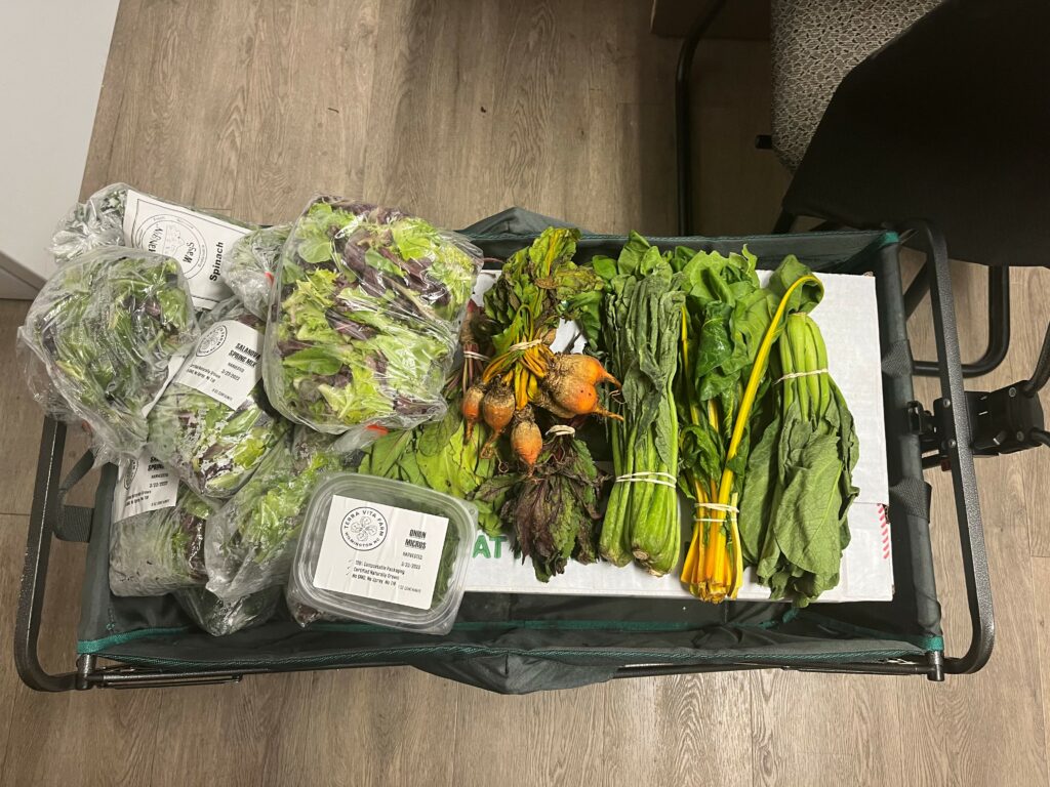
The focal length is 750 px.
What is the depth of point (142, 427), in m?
0.702
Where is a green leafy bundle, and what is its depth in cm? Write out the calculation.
Pixel: (641, 406)
Opposite edges: (641, 236), (653, 573)
Apparent size = sqrt((653 - 641)^2 + (573 - 236)^2) = 337 px
Actual size ≈ 32.0 cm
Distance = focal length * actual size / apparent size = 750 * 32.0 / 337 = 71.2 cm
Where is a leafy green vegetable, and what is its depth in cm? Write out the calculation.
Pixel: (726, 395)
Opposite edges: (707, 599), (744, 247)
Apparent size = sqrt((744 - 707)^2 + (599 - 247)^2) = 354 px
Actual size ≈ 34.4 cm
Distance = focal length * actual size / apparent size = 750 * 34.4 / 354 = 72.9 cm
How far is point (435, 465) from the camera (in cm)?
73.5
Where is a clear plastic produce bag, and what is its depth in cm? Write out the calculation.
Pixel: (364, 316)
Opposite edges: (326, 431), (400, 213)
Apparent size = sqrt((400 - 326)^2 + (431 - 213)^2) = 230 px
Actual size ≈ 20.3 cm
Distance = focal length * actual size / apparent size = 750 * 20.3 / 230 = 66.2 cm
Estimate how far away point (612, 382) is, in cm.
73.3
